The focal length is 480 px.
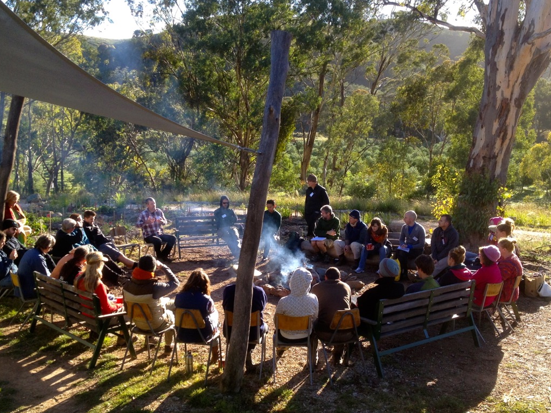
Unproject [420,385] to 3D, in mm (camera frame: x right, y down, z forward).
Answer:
(1309, 1618, 4343)

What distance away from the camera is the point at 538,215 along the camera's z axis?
52.9ft

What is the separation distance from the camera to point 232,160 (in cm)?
2767

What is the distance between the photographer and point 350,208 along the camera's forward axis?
16.4 metres

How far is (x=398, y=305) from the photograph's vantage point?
14.7ft

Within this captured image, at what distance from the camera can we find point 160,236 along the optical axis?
28.4 feet

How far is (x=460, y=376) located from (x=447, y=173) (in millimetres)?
7888

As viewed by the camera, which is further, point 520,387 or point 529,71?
point 529,71

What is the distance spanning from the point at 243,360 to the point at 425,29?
29.0m

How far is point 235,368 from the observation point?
3966 mm

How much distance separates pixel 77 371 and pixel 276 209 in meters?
9.53

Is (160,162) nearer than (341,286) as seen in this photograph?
No

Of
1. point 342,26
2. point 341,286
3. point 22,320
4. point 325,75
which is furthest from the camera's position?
point 325,75

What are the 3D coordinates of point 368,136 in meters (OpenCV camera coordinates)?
(6.45, -4.85, 33.63)

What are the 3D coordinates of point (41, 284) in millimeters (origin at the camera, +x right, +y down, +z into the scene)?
(-2529, 843, 5137)

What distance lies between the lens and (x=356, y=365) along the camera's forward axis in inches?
186

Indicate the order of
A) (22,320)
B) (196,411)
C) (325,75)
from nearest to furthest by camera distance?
1. (196,411)
2. (22,320)
3. (325,75)

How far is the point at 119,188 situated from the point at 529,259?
22989 mm

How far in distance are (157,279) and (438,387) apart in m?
2.77

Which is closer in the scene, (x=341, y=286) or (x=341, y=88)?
(x=341, y=286)

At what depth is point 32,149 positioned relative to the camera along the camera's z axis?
33.5 m

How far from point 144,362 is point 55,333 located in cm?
132

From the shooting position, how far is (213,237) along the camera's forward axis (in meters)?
9.44
